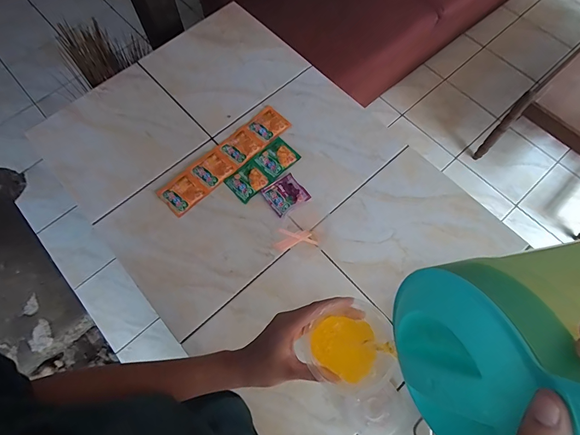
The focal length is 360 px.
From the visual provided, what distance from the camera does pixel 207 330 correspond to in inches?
24.84

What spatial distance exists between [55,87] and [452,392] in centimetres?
180.8

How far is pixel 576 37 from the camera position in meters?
1.669

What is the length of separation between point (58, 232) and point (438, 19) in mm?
1646

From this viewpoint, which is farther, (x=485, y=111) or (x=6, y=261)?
(x=485, y=111)

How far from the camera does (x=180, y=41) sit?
2.763 feet

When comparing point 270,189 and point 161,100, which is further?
point 161,100

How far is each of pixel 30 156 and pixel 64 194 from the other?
220 millimetres

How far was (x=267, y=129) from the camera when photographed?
770 mm

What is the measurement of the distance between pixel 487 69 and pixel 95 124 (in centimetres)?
165.5

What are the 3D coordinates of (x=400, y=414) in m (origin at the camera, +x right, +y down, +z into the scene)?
(0.174, 0.309, 0.561)

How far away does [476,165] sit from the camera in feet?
4.847

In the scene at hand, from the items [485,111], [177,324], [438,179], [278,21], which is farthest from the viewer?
[485,111]

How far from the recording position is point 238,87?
0.814 metres

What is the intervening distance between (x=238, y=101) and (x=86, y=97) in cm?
34.0

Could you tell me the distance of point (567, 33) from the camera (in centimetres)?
168.5

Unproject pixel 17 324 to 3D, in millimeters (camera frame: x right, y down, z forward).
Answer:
(-1027, 403, 1351)

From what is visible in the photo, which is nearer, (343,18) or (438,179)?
(438,179)

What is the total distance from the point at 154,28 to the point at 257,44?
1.134 feet

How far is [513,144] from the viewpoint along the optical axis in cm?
151.0

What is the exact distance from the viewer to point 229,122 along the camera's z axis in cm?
78.5

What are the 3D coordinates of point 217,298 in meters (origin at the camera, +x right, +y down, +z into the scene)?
(-0.130, 0.146, 0.645)

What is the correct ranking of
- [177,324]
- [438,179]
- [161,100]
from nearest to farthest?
[177,324] → [438,179] → [161,100]
